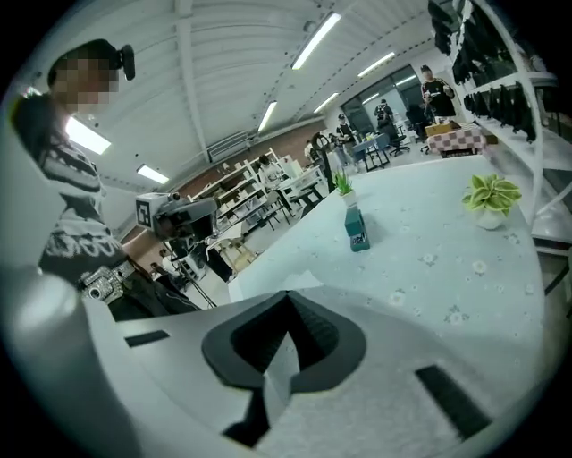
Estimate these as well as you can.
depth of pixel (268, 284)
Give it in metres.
0.323

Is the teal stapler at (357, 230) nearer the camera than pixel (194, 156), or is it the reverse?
teal stapler at (357, 230)

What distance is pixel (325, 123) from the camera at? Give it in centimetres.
493.4

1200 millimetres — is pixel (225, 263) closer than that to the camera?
No.

